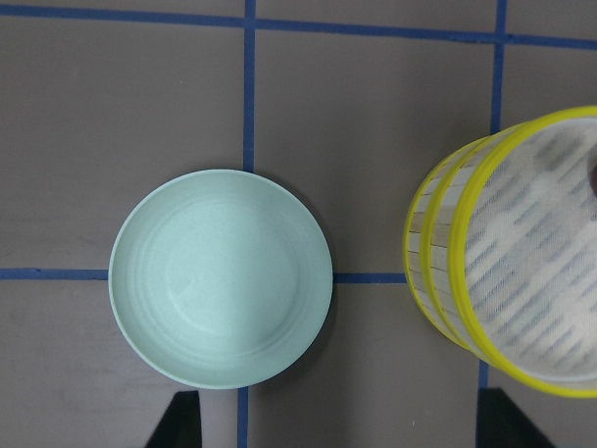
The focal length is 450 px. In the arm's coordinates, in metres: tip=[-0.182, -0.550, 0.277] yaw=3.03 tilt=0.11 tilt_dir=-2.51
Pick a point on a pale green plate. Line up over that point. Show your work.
Pale green plate: at (221, 270)
Spot straight below the gripper: (291, 286)
Error right in the picture: about -0.067 m
Error up in the picture: about 0.018 m
Picture right, in the arm's axes = (cos(yaw), sin(yaw)) = (cos(3.03), sin(3.03)) = (-0.994, 0.111)
Picture up, in the arm's axes = (-sin(yaw), cos(yaw)) = (-0.111, -0.994)
Move = error right * picture right + error up * picture up = -0.067 * (-0.994, 0.111) + 0.018 * (-0.111, -0.994) = (0.065, -0.025) m
Target = tip + move = (-0.182, -0.550) + (0.065, -0.025) = (-0.117, -0.575) m
Distance to move = sqrt(0.065^2 + (-0.025)^2) = 0.070 m
Lined up already (within 0.02 m)? 0.070 >= 0.02, so no
